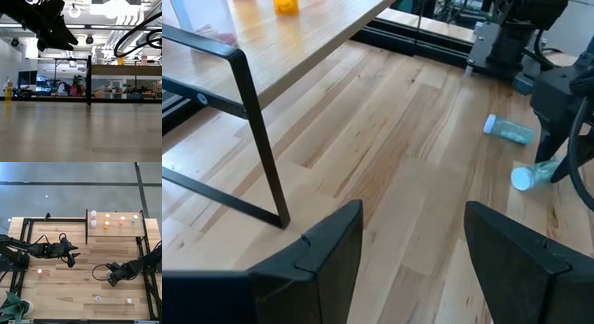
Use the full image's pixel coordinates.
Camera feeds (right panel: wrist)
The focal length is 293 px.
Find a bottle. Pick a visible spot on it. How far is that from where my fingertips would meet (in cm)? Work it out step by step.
Where the fingertips would meet: at (419, 215), depth ≈ 11.0 cm
Bottle: at (533, 174), depth ≈ 34.1 cm
Forward = object depth - fingertip depth = 34.1 - 11.0 = 23.1 cm
Right of the fingertips ≈ 15.5 cm
Down from the fingertips ≈ -0.8 cm
Total distance = √(forward² + right² + down²) = √(23.1² + 15.5² + (-0.8)²) = 27.8 cm
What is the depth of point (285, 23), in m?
0.260
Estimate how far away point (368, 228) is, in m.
0.294
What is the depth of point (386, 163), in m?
0.357
